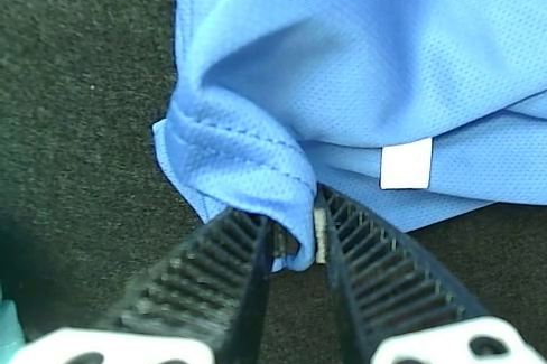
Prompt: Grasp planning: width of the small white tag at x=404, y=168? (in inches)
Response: 0.6 in

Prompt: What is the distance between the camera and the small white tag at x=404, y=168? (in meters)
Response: 0.152 m

